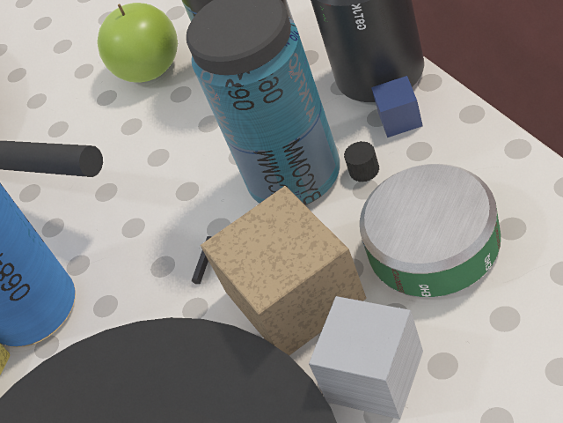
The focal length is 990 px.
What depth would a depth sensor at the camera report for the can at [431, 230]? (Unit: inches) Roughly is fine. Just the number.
23
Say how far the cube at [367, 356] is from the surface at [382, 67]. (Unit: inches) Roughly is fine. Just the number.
9
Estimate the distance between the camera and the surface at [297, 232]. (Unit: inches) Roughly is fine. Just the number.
24
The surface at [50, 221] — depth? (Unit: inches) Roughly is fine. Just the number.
29
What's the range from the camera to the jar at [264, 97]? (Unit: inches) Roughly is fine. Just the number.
23
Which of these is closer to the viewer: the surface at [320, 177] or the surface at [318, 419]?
surface at [318, 419]
